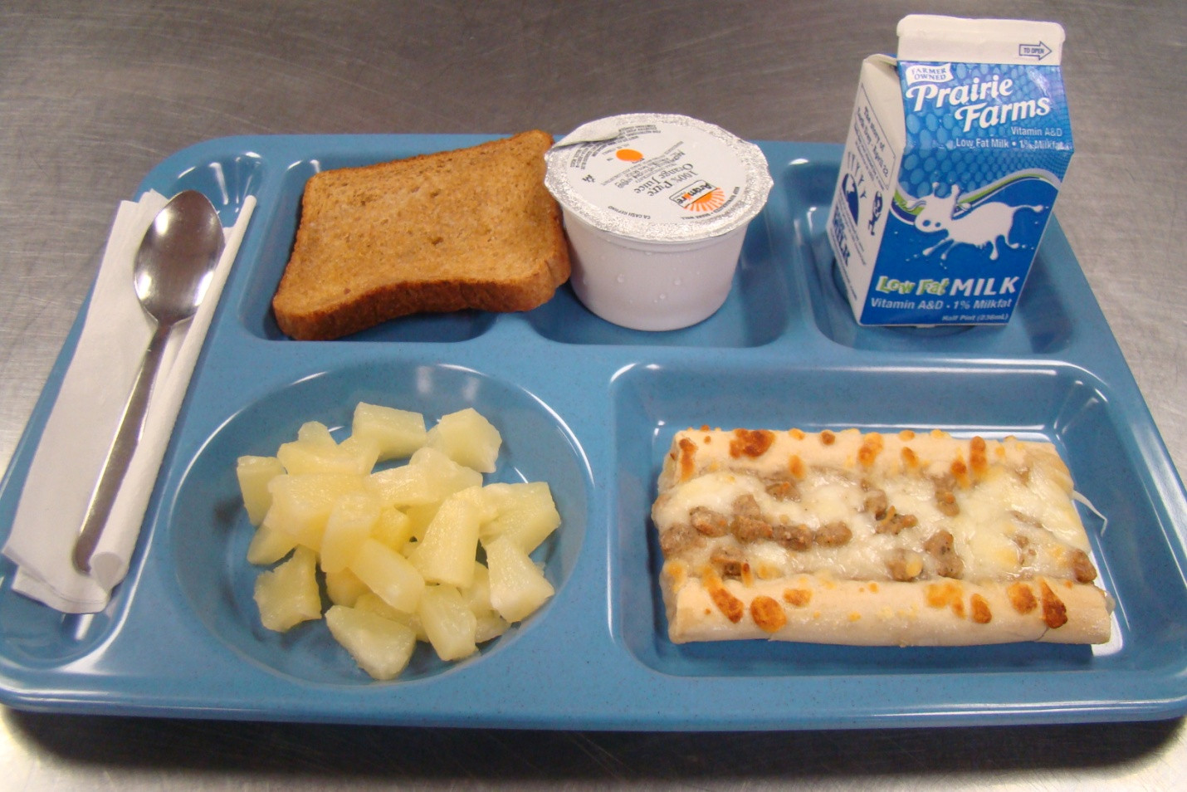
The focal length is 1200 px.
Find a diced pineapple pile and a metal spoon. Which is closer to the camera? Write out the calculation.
Diced pineapple pile: at (395, 535), depth ≈ 34.8 cm
Metal spoon: at (168, 304), depth ≈ 40.8 cm
Depths: 34.8 < 40.8
Closer: diced pineapple pile
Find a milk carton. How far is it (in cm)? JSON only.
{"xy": [950, 170], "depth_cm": 37.1}
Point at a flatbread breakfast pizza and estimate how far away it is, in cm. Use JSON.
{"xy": [872, 541], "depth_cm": 35.2}
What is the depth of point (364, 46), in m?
0.58
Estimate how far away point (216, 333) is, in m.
0.40
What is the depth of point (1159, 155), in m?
0.53
